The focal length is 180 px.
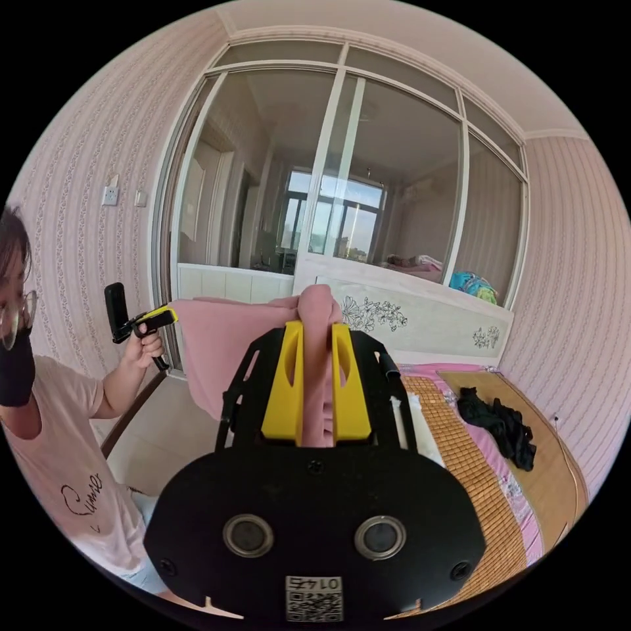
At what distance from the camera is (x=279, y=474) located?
41mm

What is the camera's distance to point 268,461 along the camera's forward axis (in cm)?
4.4

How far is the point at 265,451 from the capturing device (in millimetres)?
47
